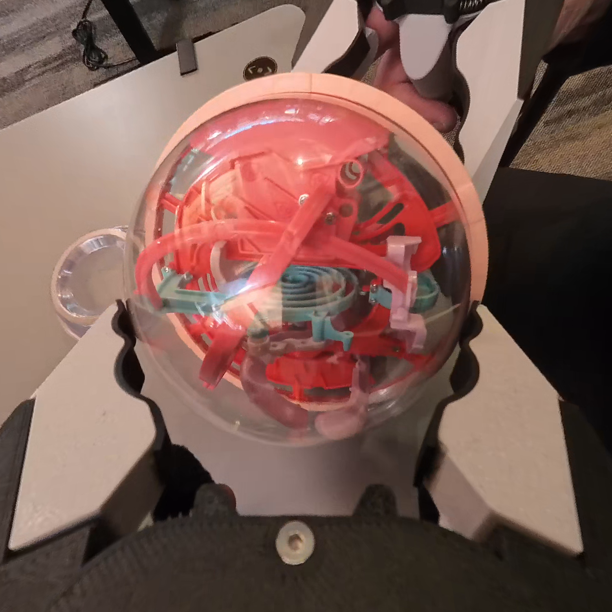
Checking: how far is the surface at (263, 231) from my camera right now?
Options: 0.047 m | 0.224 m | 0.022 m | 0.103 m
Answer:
0.103 m
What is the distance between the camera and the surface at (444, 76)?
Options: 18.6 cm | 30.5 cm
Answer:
18.6 cm
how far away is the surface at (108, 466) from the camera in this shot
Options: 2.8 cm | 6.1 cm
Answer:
6.1 cm
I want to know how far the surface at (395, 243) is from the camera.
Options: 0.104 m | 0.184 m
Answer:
0.104 m
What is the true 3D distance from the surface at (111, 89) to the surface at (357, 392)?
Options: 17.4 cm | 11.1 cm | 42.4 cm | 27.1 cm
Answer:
42.4 cm
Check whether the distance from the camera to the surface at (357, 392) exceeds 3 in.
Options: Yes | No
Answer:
Yes
